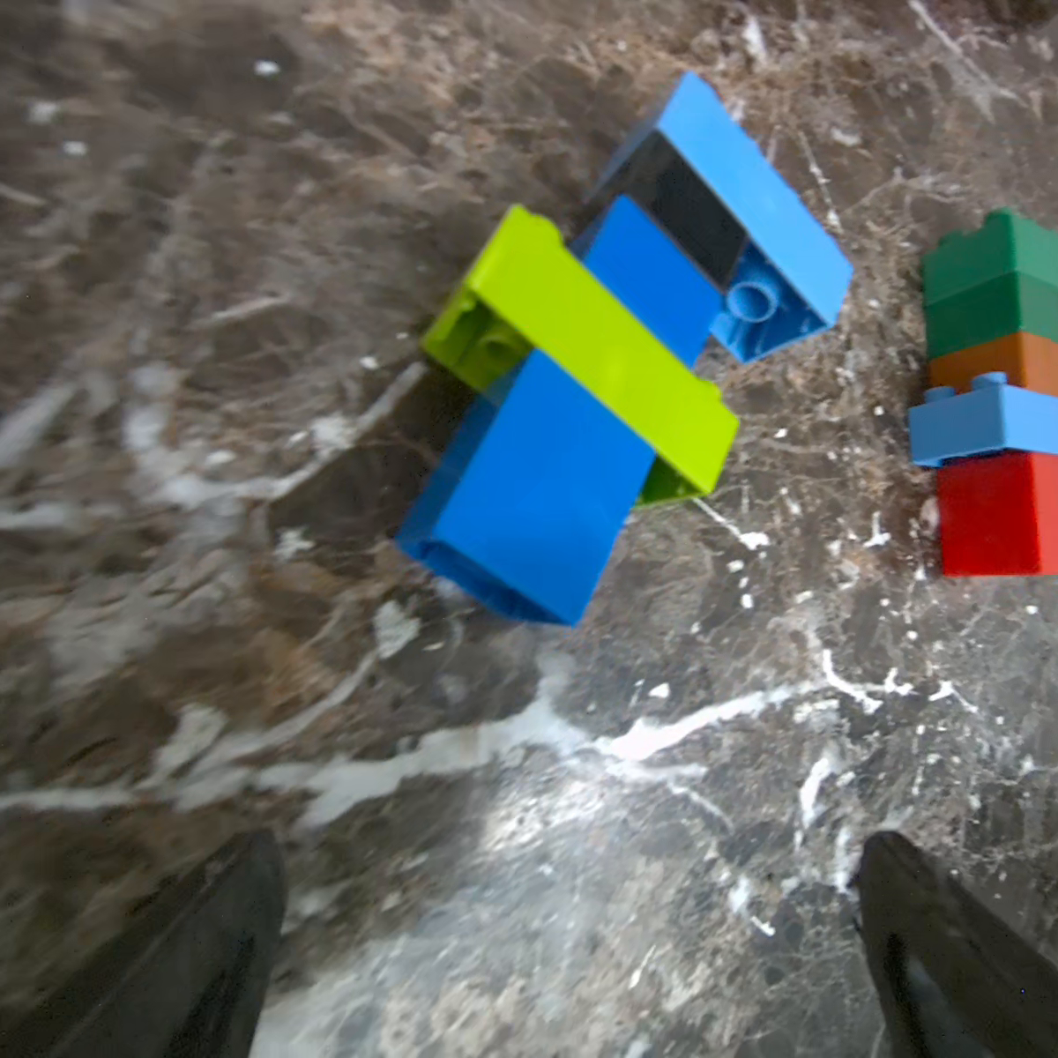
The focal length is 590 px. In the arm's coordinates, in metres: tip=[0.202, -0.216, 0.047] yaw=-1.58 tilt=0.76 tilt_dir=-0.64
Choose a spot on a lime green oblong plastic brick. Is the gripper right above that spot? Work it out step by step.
Lime green oblong plastic brick: at (527, 302)
Going straight down, the gripper lands at: (473, 795)
Offset right in the picture: about -0.005 m, ignoring height (the point only appears right of the landing spot because of the viewpoint)
Offset up in the picture: about 0.091 m
Picture right, in the arm's axes = (cos(yaw), sin(yaw)) = (cos(-1.58), sin(-1.58)) = (-0.009, -1.000)
Picture up, in the arm's axes = (-sin(yaw), cos(yaw)) = (1.000, -0.009)
Move = offset right * picture right + offset up * picture up = -0.005 * (-0.009, -1.000) + 0.091 * (1.000, -0.009) = (0.091, 0.004) m
Target = tip + move = (0.202, -0.216) + (0.091, 0.004) = (0.293, -0.212) m
Distance to move = sqrt(0.091^2 + 0.004^2) = 0.091 m
Lined up (within 0.02 m)? 0.091 >= 0.02, so no
